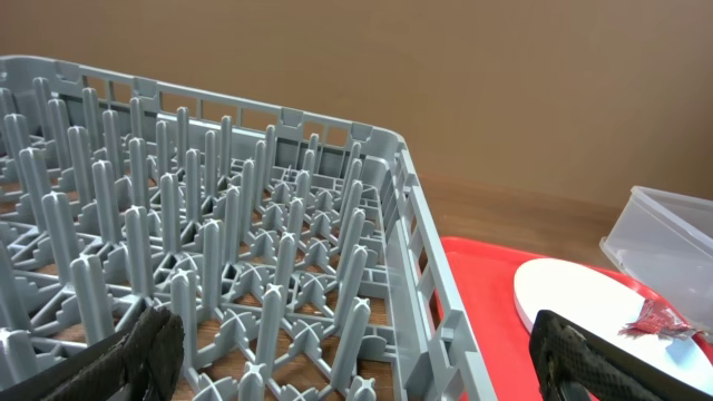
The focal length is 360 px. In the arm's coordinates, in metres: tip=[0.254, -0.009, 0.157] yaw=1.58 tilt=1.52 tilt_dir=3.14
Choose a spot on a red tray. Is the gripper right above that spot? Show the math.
Red tray: pixel (484, 262)
Where the gripper would land: below the picture
Offset right in the picture ≈ 0.196 m
Offset up in the picture ≈ 0.279 m
Picture right, in the arm's axes = (cos(yaw), sin(yaw)) = (cos(1.58), sin(1.58)) = (-0.009, 1.000)
Picture up, in the arm's axes = (-sin(yaw), cos(yaw)) = (-1.000, -0.009)
Move = offset right * picture right + offset up * picture up = 0.196 * (-0.009, 1.000) + 0.279 * (-1.000, -0.009) = (-0.281, 0.193) m
Goal = tip + move = (0.254, -0.009) + (-0.281, 0.193) = (-0.027, 0.184) m
Distance to move = sqrt((-0.281)^2 + 0.193^2) = 0.341 m
Lined up (within 0.02 m)? 0.341 >= 0.02, so no
